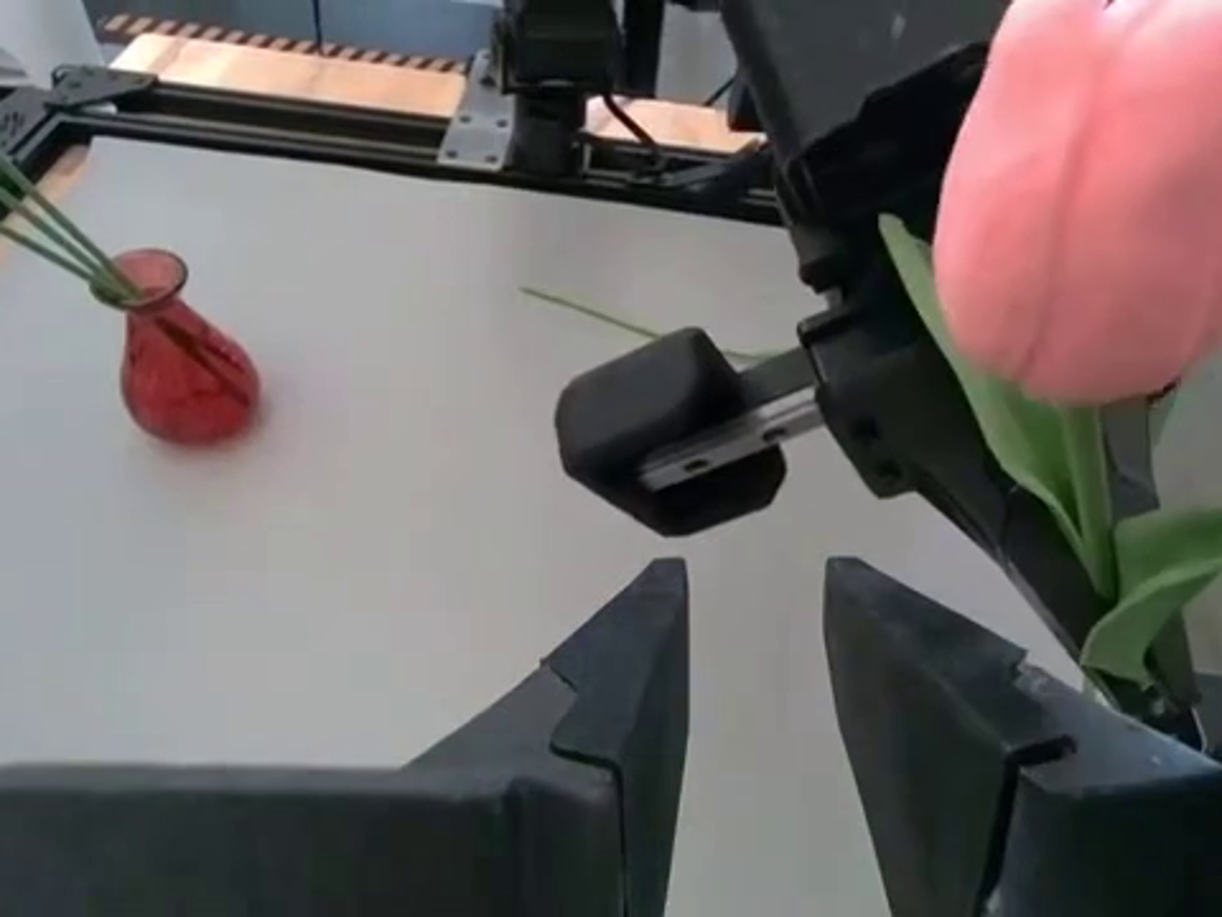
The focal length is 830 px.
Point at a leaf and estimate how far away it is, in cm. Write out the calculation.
Pixel: (1179, 546)
Edge pixels: (1084, 665), (1208, 510)
Apparent size = √((1208 − 1084)² + (665 − 510)²) = 198 px
True size ≈ 3.4 cm
Distance from the camera = focal length × true size / apparent size = 830 × 3.4 / 198 = 14.3 cm
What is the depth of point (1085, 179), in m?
0.07
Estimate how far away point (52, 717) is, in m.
0.37
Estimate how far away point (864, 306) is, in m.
0.17
